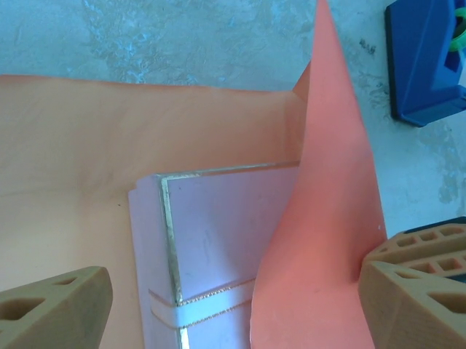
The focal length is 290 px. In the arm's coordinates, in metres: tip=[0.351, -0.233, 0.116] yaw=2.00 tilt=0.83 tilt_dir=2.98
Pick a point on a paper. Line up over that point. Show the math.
Paper: at (95, 138)
Spot straight below the gripper: (196, 266)
Error right in the picture: about -0.037 m
Error up in the picture: about 0.068 m
Picture right, in the arm's axes = (cos(yaw), sin(yaw)) = (cos(2.00), sin(2.00)) = (-0.416, 0.909)
Picture up, in the arm's axes = (-sin(yaw), cos(yaw)) = (-0.909, -0.416)
Move = error right * picture right + error up * picture up = -0.037 * (-0.416, 0.909) + 0.068 * (-0.909, -0.416) = (-0.046, -0.062) m
Goal = tip + move = (0.351, -0.233) + (-0.046, -0.062) = (0.305, -0.295) m
Length of the move = sqrt((-0.046)^2 + (-0.062)^2) = 0.077 m
Lined up already (within 0.02 m)? 0.077 >= 0.02, so no
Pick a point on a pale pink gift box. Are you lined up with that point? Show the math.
Pale pink gift box: at (218, 240)
Spot straight below the gripper: (196, 266)
Error right in the picture: about 0.010 m
Error up in the picture: about 0.011 m
Picture right, in the arm's axes = (cos(yaw), sin(yaw)) = (cos(2.00), sin(2.00)) = (-0.416, 0.909)
Picture up, in the arm's axes = (-sin(yaw), cos(yaw)) = (-0.909, -0.416)
Move = error right * picture right + error up * picture up = 0.010 * (-0.416, 0.909) + 0.011 * (-0.909, -0.416) = (-0.014, 0.005) m
Goal = tip + move = (0.351, -0.233) + (-0.014, 0.005) = (0.337, -0.228) m
Length of the move = sqrt((-0.014)^2 + 0.005^2) = 0.015 m
Lined up (within 0.02 m)? 0.015 < 0.02, so yes
